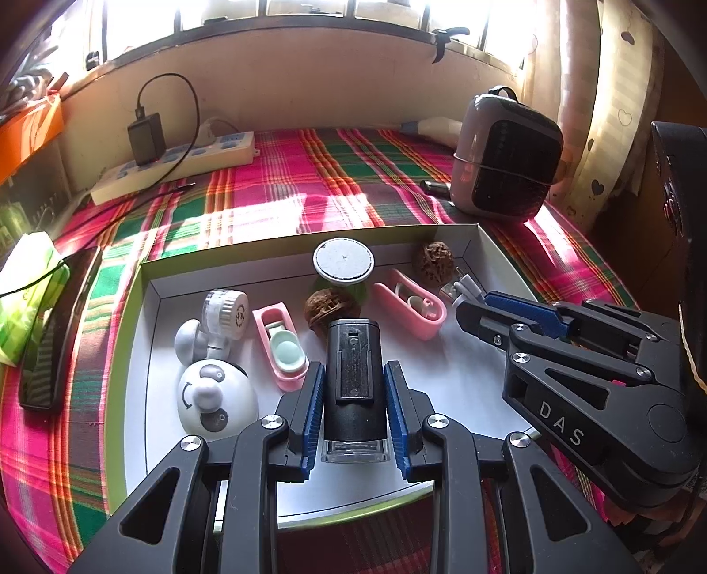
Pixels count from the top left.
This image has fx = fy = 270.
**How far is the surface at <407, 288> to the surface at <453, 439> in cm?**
Around 10.8 cm, point to point.

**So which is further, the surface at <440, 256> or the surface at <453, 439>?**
It's the surface at <440, 256>.

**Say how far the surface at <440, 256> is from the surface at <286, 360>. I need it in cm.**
Looks like 11.4 cm.

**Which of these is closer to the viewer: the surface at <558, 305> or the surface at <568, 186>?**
That's the surface at <558, 305>.

